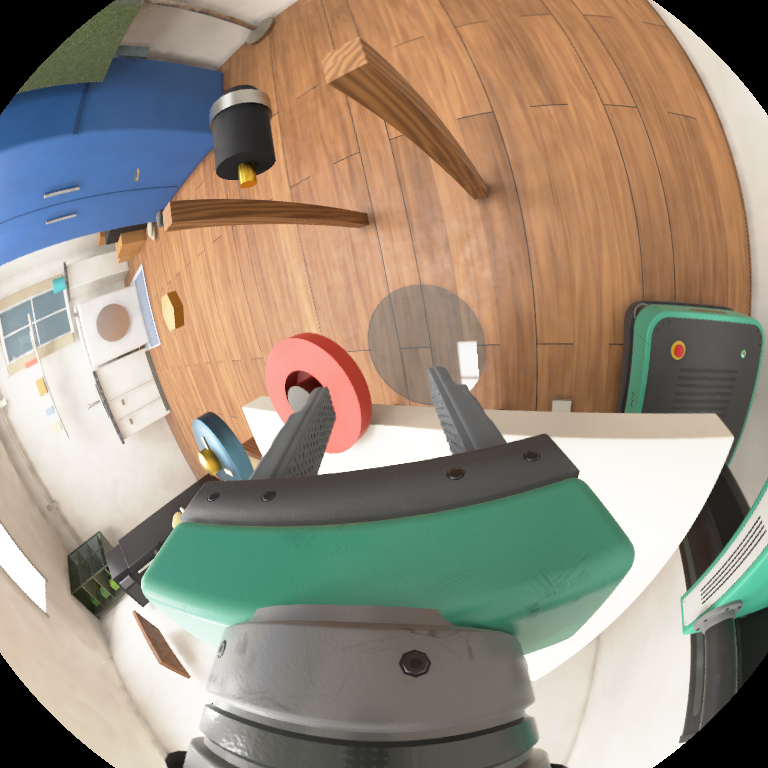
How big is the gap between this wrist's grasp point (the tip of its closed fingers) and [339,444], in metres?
0.10

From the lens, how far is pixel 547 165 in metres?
0.58

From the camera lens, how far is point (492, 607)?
32mm

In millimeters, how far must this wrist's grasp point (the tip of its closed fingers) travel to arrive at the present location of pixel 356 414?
55

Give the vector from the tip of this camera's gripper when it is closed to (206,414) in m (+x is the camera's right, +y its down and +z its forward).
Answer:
(-0.313, 0.048, 0.247)

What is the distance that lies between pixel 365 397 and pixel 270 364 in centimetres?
10.6

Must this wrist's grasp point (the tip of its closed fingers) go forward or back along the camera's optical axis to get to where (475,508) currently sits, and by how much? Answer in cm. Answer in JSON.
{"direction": "back", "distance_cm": 13.2}

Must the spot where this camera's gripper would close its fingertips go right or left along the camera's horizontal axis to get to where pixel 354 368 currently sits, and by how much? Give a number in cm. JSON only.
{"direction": "left", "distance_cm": 2.2}

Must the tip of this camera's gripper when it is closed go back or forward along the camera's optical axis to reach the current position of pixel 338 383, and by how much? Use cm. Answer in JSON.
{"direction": "forward", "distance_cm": 4.3}

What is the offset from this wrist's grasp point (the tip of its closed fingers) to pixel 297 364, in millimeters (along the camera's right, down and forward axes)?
(-75, -24, 58)

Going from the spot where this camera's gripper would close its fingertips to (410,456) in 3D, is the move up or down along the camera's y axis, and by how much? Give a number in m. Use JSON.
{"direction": "down", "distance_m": 0.059}

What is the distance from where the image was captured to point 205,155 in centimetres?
114.5

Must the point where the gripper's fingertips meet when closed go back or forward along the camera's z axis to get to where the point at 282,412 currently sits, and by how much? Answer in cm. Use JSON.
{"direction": "forward", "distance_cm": 10.1}

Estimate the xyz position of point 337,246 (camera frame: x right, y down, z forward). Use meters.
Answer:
(-0.190, -0.562, 1.051)

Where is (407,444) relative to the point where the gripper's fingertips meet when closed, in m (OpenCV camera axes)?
(0.023, 0.047, 0.058)

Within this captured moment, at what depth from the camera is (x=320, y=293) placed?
46.72 inches

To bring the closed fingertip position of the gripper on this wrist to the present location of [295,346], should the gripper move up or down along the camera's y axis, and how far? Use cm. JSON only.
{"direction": "up", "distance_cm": 3.9}

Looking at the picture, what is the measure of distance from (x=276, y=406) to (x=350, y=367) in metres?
0.11

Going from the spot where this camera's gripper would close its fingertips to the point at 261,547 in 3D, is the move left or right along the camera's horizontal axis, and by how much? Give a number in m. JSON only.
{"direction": "left", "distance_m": 0.025}

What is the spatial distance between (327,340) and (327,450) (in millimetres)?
111
